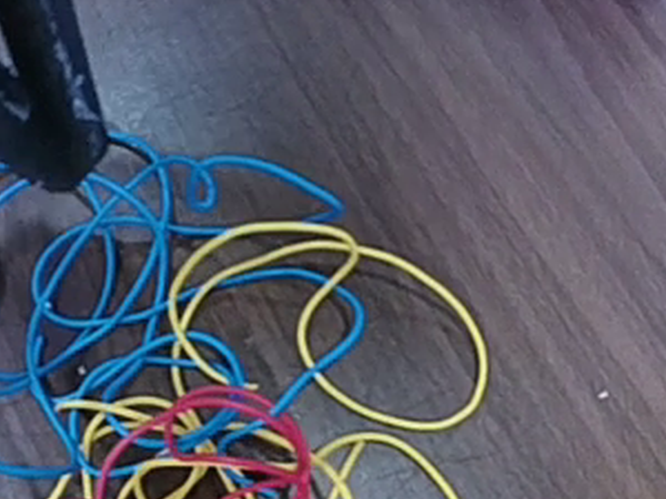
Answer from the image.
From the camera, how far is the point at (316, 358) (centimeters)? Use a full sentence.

The point at (316, 358) lies at roughly 20.4 cm from the camera.

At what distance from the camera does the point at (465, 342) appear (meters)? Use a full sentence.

The point at (465, 342) is at a depth of 0.210 m.

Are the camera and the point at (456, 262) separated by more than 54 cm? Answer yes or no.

No

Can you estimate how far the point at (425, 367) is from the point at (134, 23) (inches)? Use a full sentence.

From the point at (134, 23) to the point at (425, 367) it is 5.8 in.

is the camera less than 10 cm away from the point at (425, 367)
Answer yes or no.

No

